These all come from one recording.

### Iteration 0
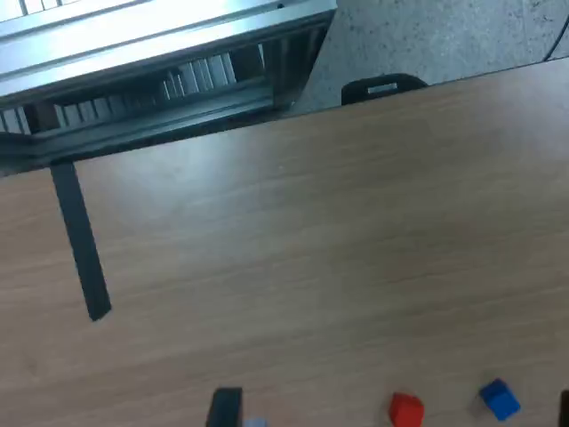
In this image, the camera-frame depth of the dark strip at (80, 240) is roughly twenty-one inches.

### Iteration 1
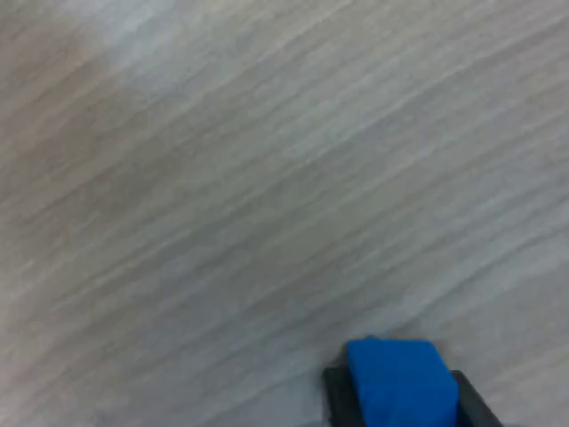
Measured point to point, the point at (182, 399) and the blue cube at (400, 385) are three inches apart.
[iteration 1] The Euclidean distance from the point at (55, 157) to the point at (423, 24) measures four inches.
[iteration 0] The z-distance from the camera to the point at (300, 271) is twenty-one inches.
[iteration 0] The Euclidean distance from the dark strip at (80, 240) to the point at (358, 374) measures twelve inches.
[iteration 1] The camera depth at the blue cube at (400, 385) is five inches.
